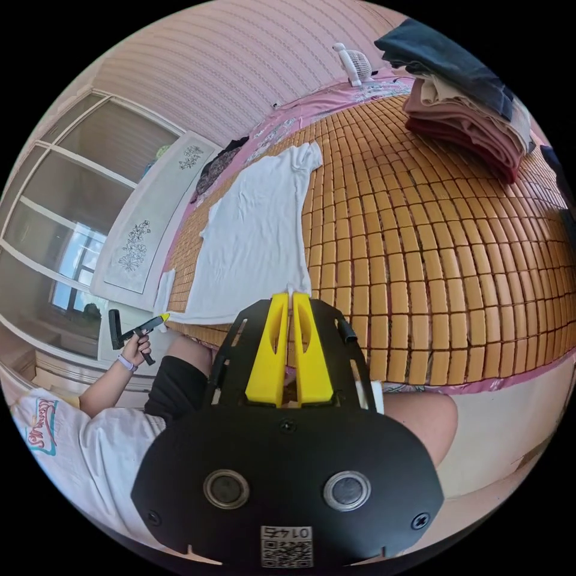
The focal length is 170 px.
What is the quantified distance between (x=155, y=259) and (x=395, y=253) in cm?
134.7

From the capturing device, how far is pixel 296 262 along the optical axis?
0.860ft

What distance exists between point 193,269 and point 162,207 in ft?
3.130

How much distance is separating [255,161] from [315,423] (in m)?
0.832

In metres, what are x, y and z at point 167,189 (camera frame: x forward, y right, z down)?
(0.991, -0.988, -0.848)

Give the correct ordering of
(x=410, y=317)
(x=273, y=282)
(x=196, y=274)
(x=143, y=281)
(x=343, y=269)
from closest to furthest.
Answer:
(x=410, y=317)
(x=343, y=269)
(x=273, y=282)
(x=196, y=274)
(x=143, y=281)

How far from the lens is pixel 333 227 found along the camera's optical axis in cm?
23.9

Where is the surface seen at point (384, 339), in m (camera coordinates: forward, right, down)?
(0.160, 0.102, 0.048)

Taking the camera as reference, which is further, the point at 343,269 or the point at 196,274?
the point at 196,274

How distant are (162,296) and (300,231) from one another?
80.9 cm

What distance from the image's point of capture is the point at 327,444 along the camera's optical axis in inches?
1.50

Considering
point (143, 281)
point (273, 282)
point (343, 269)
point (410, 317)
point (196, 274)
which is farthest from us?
point (143, 281)

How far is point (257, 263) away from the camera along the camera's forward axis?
0.323 metres

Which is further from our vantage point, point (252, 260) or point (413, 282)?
point (252, 260)

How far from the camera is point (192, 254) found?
623mm

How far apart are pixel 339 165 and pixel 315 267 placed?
9.14 inches

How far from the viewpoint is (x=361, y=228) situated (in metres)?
0.211

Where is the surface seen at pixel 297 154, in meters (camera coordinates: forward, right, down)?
(0.368, 0.022, -0.382)

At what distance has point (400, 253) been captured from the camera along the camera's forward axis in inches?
6.77

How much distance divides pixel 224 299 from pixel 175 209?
1.242 metres

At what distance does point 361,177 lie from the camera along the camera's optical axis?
0.231 m

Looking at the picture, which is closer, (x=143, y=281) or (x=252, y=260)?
(x=252, y=260)

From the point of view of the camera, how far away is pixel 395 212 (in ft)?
0.607
